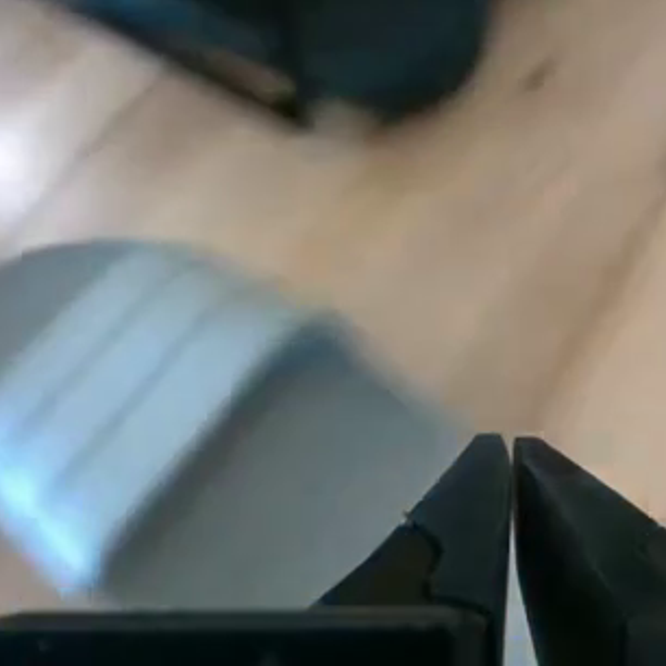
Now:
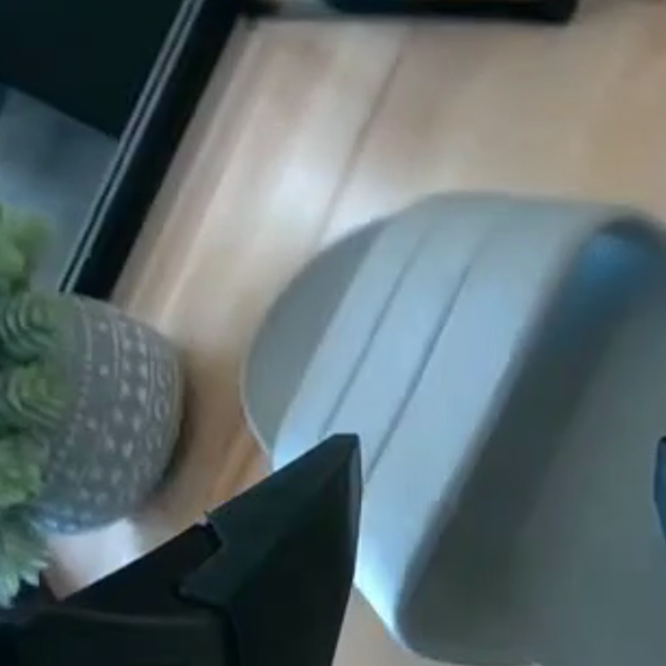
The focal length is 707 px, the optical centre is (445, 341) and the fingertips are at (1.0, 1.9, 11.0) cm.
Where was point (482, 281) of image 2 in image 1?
[204, 345]
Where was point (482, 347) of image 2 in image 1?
[188, 400]
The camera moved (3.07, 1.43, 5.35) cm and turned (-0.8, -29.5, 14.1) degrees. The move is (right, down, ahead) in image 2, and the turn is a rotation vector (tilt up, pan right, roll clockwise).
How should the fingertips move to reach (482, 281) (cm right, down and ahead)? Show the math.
Same point in image 1: (204, 345)
Lens distortion: small
Without the rotation = (204, 345) rotated by (0.8, 29.5, -14.1) degrees = (581, 347)
Shift in x = 581 − 482 = 99 px
Pixels from centre = 581 − 445 = 136 px
Depth = (focal length × move right − pixels from centre × move ahead) / shift = (707 × 3.07 − 136 × 5.35) / 99 = (2170.49 − 727.6) / 99 = 1442.89 / 99 = 14.6 cm
Right of the camera = (x − centre x) × depth / focal length = (482 − 445) × 14.6 / 707 = 0.8 cm
Down from the camera = (y − centre y) × depth / focal length = (281 − 341) × 14.6 / 707 = -1.2 cm
From the fingertips = (right, down, depth) − fingertips = (0.8, -1.2, 14.6) − (1.0, 1.9, 11.0) = (-0.2, -3.1, 3.6) cm
Between the fingers? no
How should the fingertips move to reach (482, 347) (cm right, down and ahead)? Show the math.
Same point in image 1: (188, 400)
Lens distortion: small
Without the rotation = (188, 400) rotated by (0.8, 29.5, -14.1) degrees = (580, 402)
Shift in x = 580 − 482 = 98 px
Pixels from centre = 580 − 445 = 135 px
Depth = (focal length × move right − pixels from centre × move ahead) / shift = (707 × 3.07 − 135 × 5.35) / 98 = (2170.49 − 722.25) / 98 = 1448.24 / 98 = 14.8 cm
Right of the camera = (x − centre x) × depth / focal length = (482 − 445) × 14.8 / 707 = 0.8 cm
Down from the camera = (y − centre y) × depth / focal length = (347 − 341) × 14.8 / 707 = 0.1 cm
From the fingertips = (right, down, depth) − fingertips = (0.8, 0.1, 14.8) − (1.0, 1.9, 11.0) = (-0.2, -1.8, 3.8) cm
Between the fingers? no
